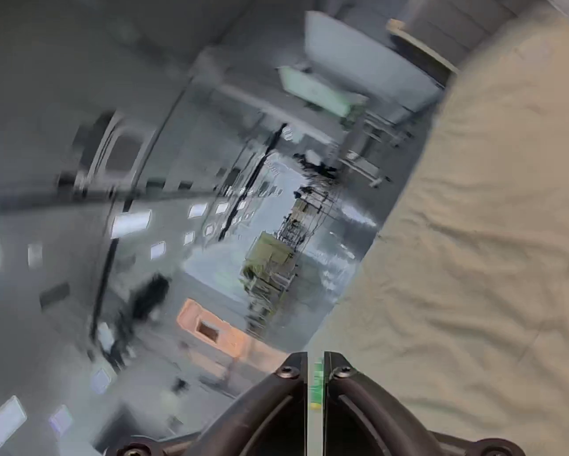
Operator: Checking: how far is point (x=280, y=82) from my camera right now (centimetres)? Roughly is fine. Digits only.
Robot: 560
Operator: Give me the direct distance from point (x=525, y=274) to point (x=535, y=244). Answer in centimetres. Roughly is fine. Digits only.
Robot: 5
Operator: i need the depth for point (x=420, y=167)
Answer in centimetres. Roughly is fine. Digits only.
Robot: 90
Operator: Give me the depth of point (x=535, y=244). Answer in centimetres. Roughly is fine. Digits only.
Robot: 25
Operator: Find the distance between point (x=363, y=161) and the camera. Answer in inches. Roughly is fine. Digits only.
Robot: 144
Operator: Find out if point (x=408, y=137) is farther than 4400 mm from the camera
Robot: No.
